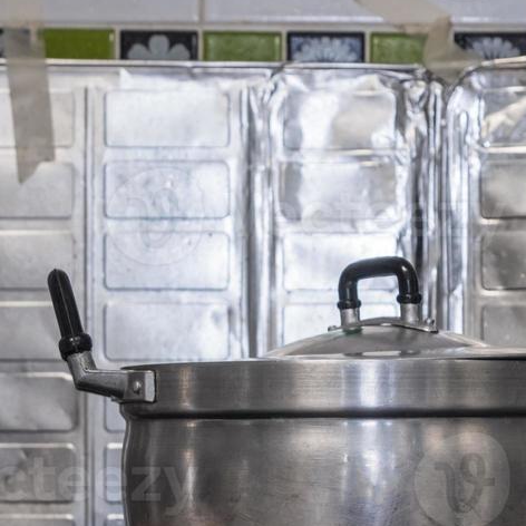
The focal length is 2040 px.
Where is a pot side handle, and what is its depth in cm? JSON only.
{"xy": [85, 356], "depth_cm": 114.6}
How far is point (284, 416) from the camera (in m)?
1.064
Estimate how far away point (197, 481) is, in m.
1.089
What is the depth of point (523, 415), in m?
1.083
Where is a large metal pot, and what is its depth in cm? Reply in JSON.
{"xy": [366, 481], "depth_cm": 105.8}
